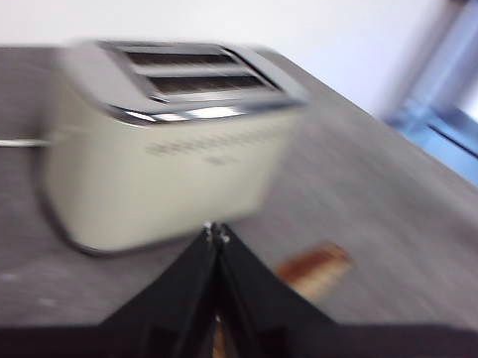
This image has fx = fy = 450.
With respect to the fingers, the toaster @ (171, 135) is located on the left.
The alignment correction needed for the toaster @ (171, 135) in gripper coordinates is 1.5in to the left and 2.0in down.
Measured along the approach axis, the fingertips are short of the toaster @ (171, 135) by 9.6in.
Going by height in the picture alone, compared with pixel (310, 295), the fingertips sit higher.
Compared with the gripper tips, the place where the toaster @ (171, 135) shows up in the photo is higher.
